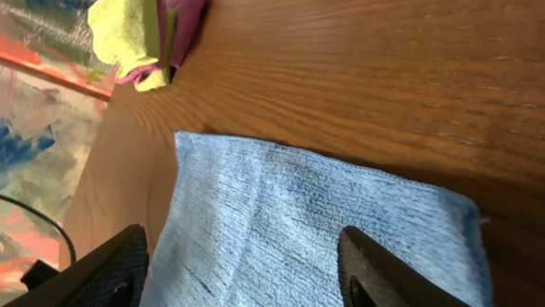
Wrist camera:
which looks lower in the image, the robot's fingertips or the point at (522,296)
the point at (522,296)
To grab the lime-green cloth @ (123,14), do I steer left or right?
left
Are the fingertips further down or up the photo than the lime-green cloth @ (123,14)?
down
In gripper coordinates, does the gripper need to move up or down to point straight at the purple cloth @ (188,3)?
up
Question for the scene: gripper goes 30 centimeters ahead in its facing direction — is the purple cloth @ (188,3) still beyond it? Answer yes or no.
yes
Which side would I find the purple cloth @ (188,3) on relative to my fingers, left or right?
left
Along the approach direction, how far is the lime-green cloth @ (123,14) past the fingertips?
approx. 14.2 inches
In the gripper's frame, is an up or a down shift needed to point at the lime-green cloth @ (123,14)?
up
